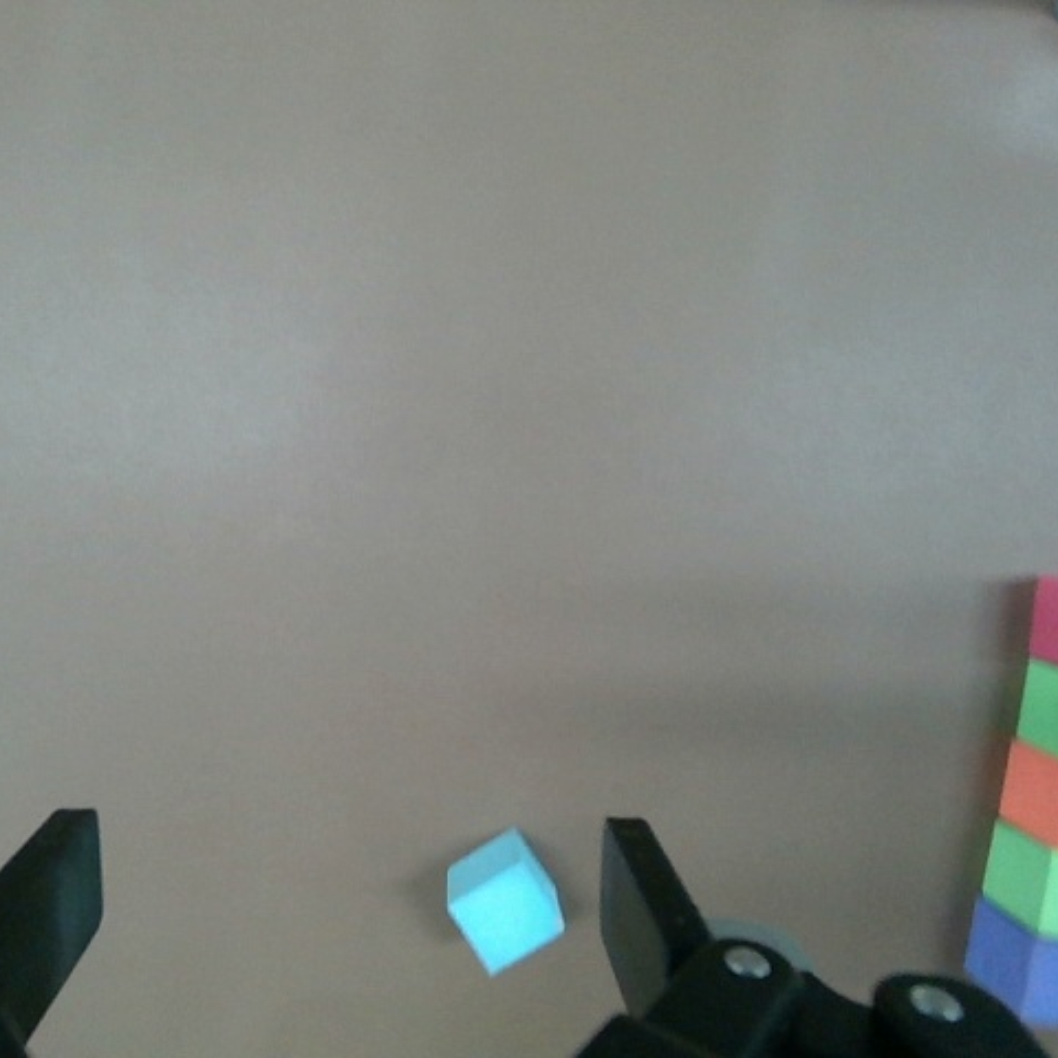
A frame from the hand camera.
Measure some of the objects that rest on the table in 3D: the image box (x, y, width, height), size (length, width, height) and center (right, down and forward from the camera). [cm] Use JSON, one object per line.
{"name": "light blue cube", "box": [447, 829, 117, 147], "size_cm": [7.0, 6.9, 6.1], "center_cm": [-1.7, 26.1, 61.7]}

